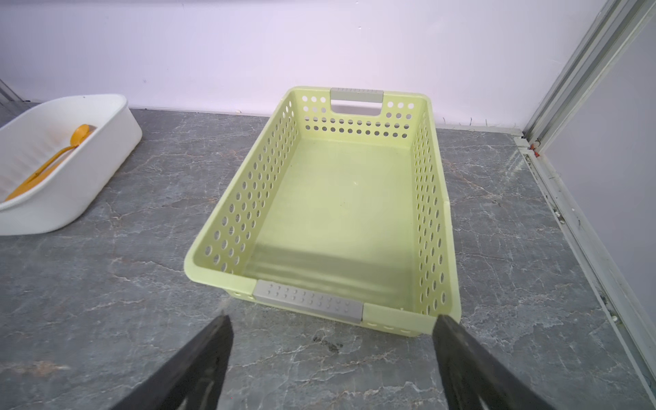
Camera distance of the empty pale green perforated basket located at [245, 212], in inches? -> 10.0 in.
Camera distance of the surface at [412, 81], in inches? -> 16.2 in.
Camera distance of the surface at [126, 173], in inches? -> 14.7 in.
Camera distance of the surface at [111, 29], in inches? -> 17.0 in.
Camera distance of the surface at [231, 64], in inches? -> 17.3 in.
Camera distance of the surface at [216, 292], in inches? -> 9.8 in.
